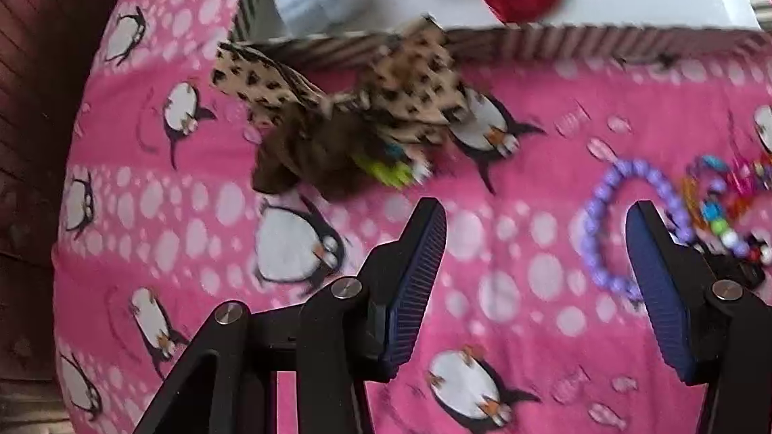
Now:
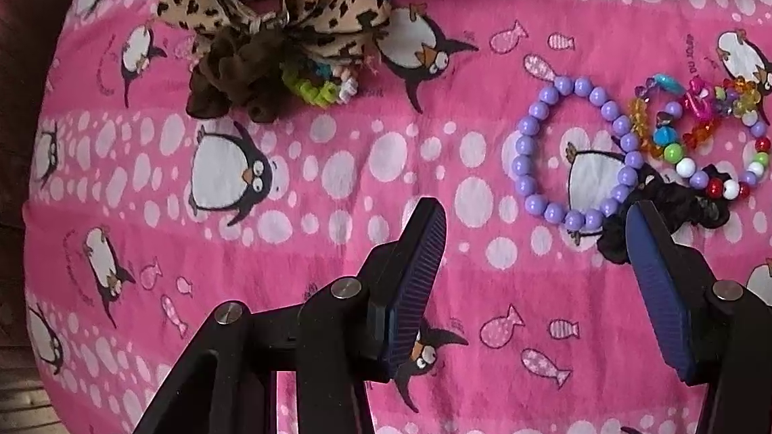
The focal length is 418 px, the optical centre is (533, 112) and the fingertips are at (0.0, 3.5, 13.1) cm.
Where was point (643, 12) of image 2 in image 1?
[690, 92]
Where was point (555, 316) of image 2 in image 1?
[618, 372]
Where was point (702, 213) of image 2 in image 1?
[744, 278]
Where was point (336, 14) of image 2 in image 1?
[416, 102]
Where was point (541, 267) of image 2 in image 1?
[606, 332]
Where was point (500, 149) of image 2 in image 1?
[569, 228]
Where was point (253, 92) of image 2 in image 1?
[330, 175]
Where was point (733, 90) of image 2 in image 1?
[770, 165]
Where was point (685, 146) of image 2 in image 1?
[728, 218]
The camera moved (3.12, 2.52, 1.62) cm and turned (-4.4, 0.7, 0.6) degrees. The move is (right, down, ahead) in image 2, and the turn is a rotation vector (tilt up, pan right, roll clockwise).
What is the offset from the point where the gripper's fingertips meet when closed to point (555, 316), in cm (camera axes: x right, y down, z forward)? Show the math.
Same point in image 1: (618, 372)
Lens distortion: too large to triangulate
Depth ~ 16.8 cm
Right of the camera ~ 1.0 cm
Down from the camera ~ 9.0 cm
Offset = (right, down, depth) - fingertips = (1.0, 9.0, 16.8) - (0.0, 3.5, 13.1) = (1.0, 5.5, 3.7) cm
Is that point where the fingertips would close? no
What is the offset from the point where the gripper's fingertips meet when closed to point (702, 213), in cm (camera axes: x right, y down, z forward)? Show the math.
Same point in image 1: (744, 278)
Lens distortion: too large to triangulate
Depth ~ 17.9 cm
Right of the camera ~ 7.9 cm
Down from the camera ~ 4.7 cm
Offset = (right, down, depth) - fingertips = (7.9, 4.7, 17.9) - (0.0, 3.5, 13.1) = (7.9, 1.2, 4.8) cm
Is that point where the fingertips would close? no
